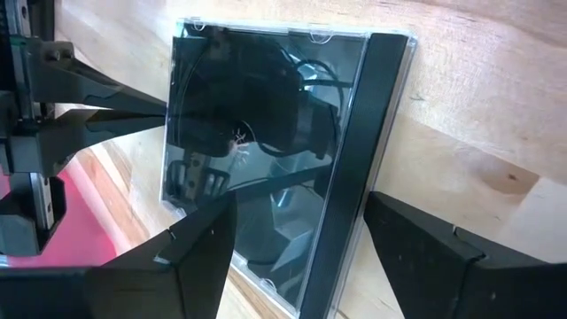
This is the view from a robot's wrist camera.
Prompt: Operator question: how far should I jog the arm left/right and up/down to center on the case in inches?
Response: Left by 0.4 inches, up by 1.5 inches.

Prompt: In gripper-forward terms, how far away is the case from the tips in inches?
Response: 1.1 inches.

